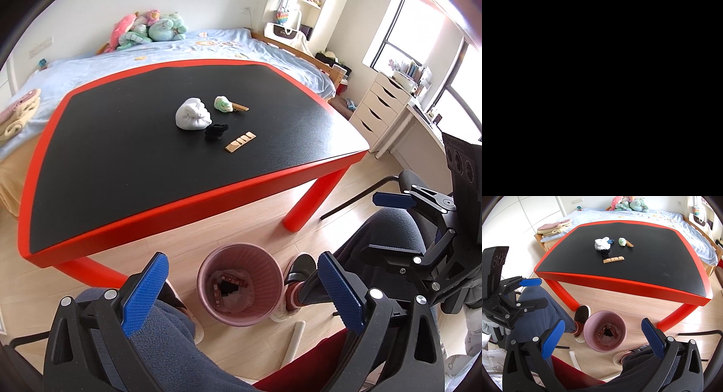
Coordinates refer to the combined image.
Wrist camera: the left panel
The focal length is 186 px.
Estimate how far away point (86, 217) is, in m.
0.154
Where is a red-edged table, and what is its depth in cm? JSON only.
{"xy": [193, 193], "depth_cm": 20.1}
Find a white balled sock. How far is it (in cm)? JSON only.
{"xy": [193, 114], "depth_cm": 23.0}
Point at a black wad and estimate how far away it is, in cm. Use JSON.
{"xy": [216, 132], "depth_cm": 24.2}
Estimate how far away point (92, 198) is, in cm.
16.7
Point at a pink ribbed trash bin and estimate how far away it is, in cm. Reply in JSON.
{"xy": [240, 290], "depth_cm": 56.7}
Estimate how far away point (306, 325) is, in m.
0.552
